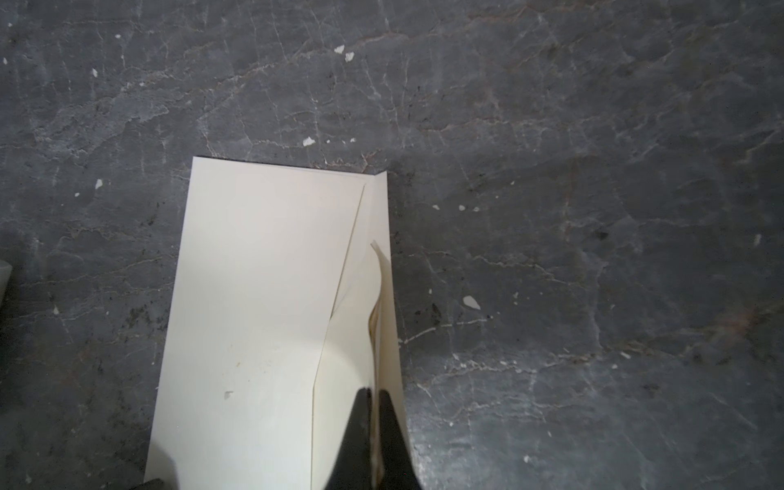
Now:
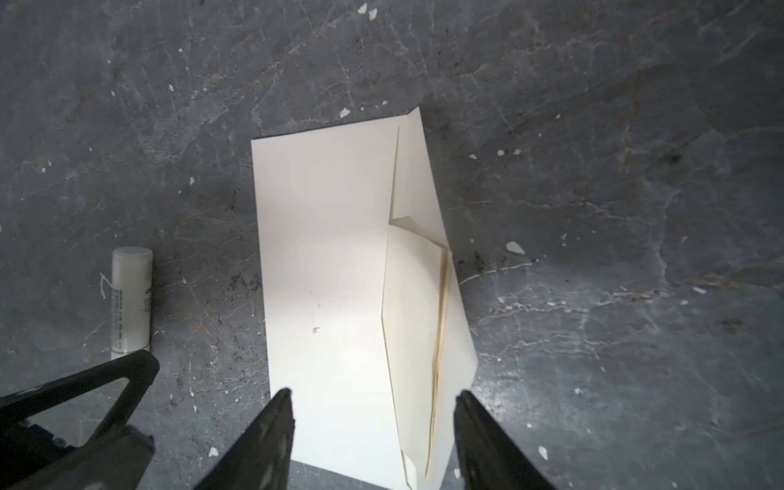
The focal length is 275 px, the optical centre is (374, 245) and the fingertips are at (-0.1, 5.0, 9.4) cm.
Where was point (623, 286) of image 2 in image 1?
[566, 348]
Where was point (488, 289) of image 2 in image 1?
[444, 344]
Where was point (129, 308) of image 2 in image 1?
out of view
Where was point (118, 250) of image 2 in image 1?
out of view
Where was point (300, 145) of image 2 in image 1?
[252, 177]
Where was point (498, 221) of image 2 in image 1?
[456, 273]
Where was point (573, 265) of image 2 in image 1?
[523, 324]
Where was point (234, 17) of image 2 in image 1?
[195, 21]
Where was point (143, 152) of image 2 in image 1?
[32, 138]
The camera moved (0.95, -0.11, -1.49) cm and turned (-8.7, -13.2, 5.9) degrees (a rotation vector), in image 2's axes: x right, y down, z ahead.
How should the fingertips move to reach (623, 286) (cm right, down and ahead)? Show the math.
In image 1: (566, 348)
Lens distortion: small
Without the rotation = (566, 348) rotated by (8.7, 13.2, -5.9) degrees = (678, 293)
Disparity in x = 678 - 623 = 55 px
Pixels from centre = 678 - 374 = 304 px
Depth = (focal length * move right - pixels from centre * move ahead) / disparity = (275 * 0.95 - 304 * (-1.49)) / 55 = (261.25 - (-452.96)) / 55 = 714.21 / 55 = 13.0 cm
Right of the camera = (x - centre x) * depth / focal length = (623 - 374) * 13.0 / 275 = 11.8 cm
Down from the camera = (y - centre y) * depth / focal length = (286 - 245) * 13.0 / 275 = 1.9 cm
From the fingertips = (right, down, depth) - fingertips = (11.8, 1.9, 13.0) - (-0.1, 5.0, 9.4) = (11.9, -3.1, 3.6) cm
If I closed now, would that point be between the fingertips? no
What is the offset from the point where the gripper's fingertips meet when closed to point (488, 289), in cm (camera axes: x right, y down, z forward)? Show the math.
In image 1: (444, 344)
Lens distortion: small
Without the rotation = (444, 344) rotated by (8.7, 13.2, -5.9) degrees = (521, 294)
Disparity in x = 521 - 488 = 33 px
Pixels from centre = 521 - 374 = 147 px
Depth = (focal length * move right - pixels from centre * move ahead) / disparity = (275 * 0.95 - 147 * (-1.49)) / 33 = (261.25 - (-219.03)) / 33 = 480.28 / 33 = 14.6 cm
Right of the camera = (x - centre x) * depth / focal length = (488 - 374) * 14.6 / 275 = 6.1 cm
Down from the camera = (y - centre y) * depth / focal length = (289 - 245) * 14.6 / 275 = 2.3 cm
From the fingertips = (right, down, depth) - fingertips = (6.1, 2.3, 14.6) - (-0.1, 5.0, 9.4) = (6.2, -2.7, 5.2) cm
If I closed now, would that point be between the fingertips? no
